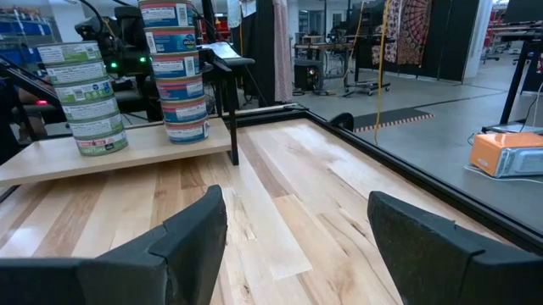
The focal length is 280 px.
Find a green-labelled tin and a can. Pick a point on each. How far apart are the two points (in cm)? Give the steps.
Green-labelled tin: at (86, 92), depth: about 45.4 cm
Can: at (172, 39), depth: about 45.0 cm
Gap in the image plane: about 17.0 cm
Depth gap = 45.4 - 45.0 = 0.4 cm
Straight-line distance = sqrt(gap in the image plane^2 + depth gap^2) = sqrt(17.0^2 + 0.4^2) = 17.0 cm
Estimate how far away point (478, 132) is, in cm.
312.2
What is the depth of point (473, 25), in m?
5.059
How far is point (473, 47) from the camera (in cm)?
524.0
